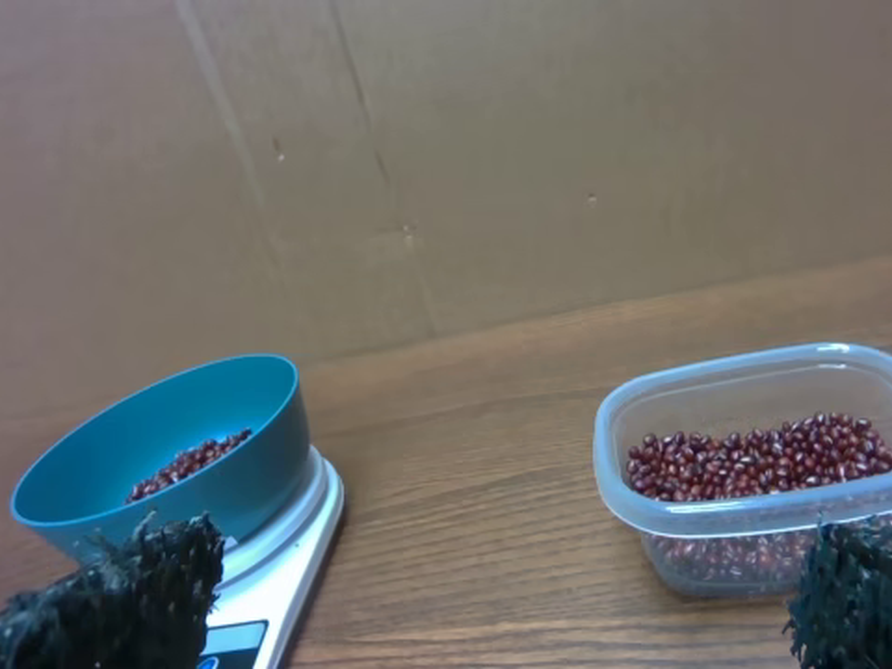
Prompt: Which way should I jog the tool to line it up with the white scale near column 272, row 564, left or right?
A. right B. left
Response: B.

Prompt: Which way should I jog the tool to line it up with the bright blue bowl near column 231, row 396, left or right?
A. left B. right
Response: A.

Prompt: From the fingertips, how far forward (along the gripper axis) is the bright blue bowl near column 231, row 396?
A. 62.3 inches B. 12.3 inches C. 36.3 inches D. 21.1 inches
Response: B.

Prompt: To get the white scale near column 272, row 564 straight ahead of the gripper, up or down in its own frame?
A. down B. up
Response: A.

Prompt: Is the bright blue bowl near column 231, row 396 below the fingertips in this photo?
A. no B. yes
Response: A.

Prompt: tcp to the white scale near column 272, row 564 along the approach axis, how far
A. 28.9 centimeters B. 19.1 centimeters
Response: B.

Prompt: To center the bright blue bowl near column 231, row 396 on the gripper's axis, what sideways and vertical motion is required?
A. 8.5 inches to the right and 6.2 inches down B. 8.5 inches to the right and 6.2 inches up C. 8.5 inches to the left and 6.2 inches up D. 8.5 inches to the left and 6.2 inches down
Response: D.

